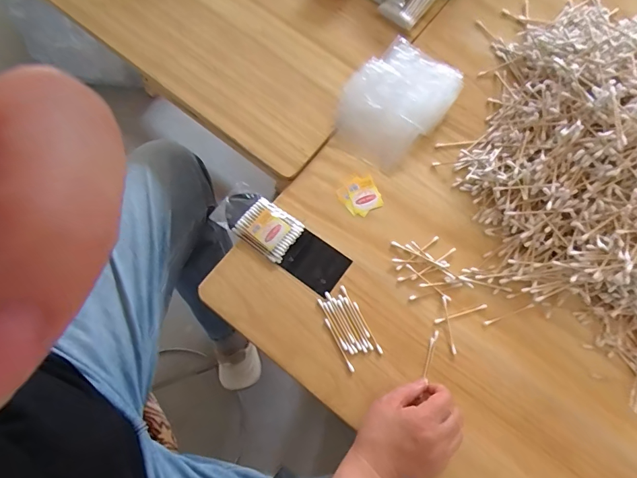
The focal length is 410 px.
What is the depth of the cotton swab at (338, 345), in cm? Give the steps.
Opposite edges: (325, 318), (353, 373)
True span ≈ 7.6 cm
Span in the image = √((353 - 325)² + (373 - 318)²) = 62 px
Distance from the camera = focal length × true span / span in the image = 410 × 7.6 / 62 = 50.3 cm
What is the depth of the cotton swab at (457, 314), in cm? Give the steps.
Opposite edges: (433, 322), (487, 305)
True span ≈ 7.1 cm
Span in the image = √((487 - 433)² + (322 - 305)²) = 57 px
Distance from the camera = focal length × true span / span in the image = 410 × 7.1 / 57 = 51.1 cm
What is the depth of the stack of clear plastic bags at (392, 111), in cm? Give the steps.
Opposite edges: (443, 62), (355, 152)
True span ≈ 17.5 cm
Span in the image = √((443 - 355)² + (152 - 62)²) = 126 px
Distance from the camera = focal length × true span / span in the image = 410 × 17.5 / 126 = 56.9 cm
